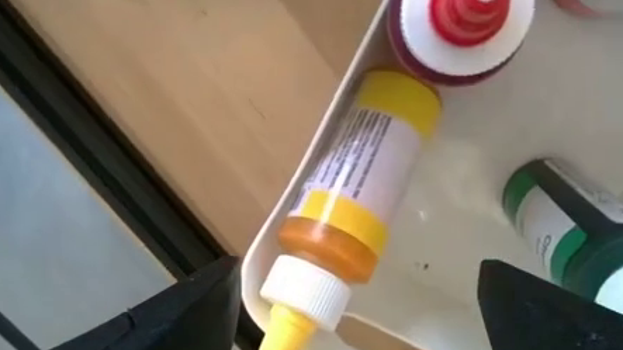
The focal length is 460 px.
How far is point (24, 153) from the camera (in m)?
1.129
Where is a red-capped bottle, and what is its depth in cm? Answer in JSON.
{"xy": [466, 9], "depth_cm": 8.9}
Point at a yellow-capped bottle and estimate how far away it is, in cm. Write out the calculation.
Position in the image: (350, 191)
Edge pixels: (290, 211), (378, 255)
Size in the image = sqrt((378 - 290)^2 + (255 - 211)^2) = 98 px
True size ≈ 3.1 cm
Distance = focal length * true size / size in the image = 460 * 3.1 / 98 = 14.6 cm
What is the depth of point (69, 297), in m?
1.259
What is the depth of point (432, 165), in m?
0.202
